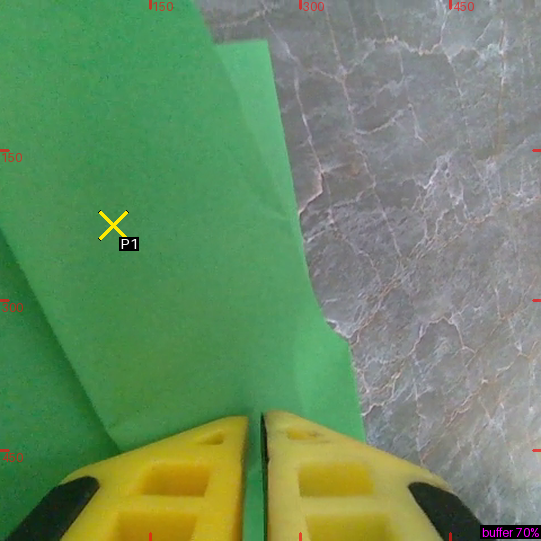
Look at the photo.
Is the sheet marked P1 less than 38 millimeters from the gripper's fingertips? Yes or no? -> No
